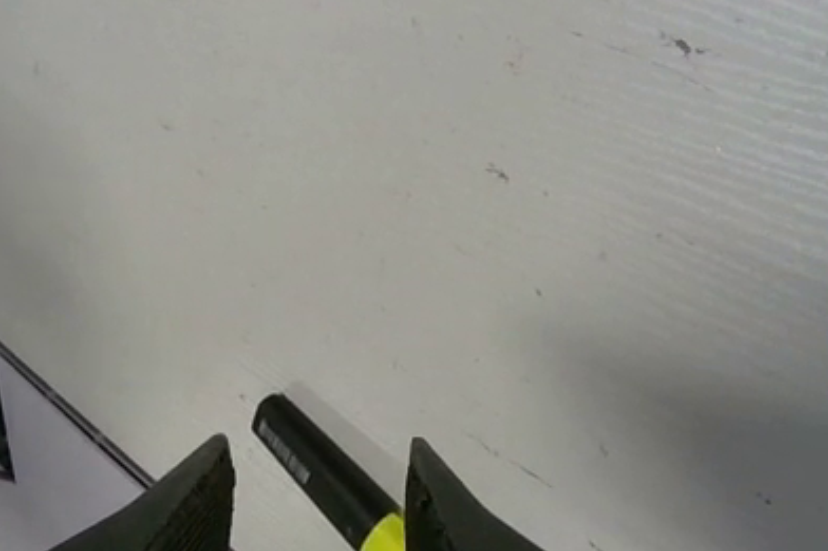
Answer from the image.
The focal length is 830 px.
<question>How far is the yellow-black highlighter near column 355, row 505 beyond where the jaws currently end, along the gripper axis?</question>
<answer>80 mm from the fingertips.</answer>
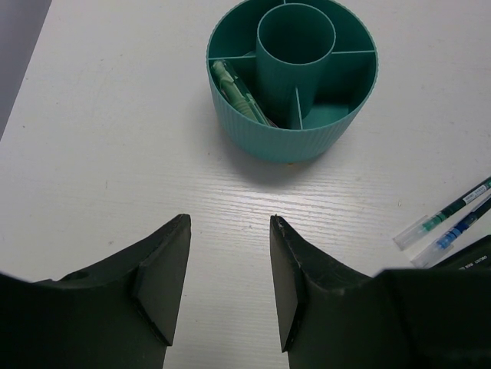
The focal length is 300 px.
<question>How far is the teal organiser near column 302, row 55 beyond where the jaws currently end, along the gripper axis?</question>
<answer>189 mm from the fingertips.</answer>
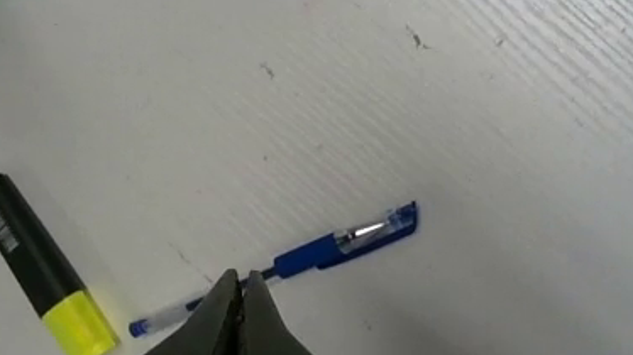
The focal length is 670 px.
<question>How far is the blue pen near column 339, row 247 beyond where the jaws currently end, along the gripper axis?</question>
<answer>81 mm from the fingertips.</answer>
